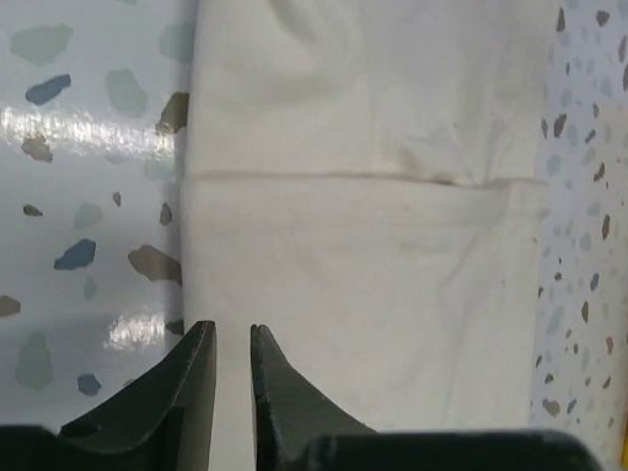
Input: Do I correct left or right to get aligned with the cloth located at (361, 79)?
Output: With the gripper as reference, the cloth located at (361, 79) sits to the right.
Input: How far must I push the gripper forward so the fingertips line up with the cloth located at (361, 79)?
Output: The approach depth from the fingertips to the cloth located at (361, 79) is about 0.14 m.
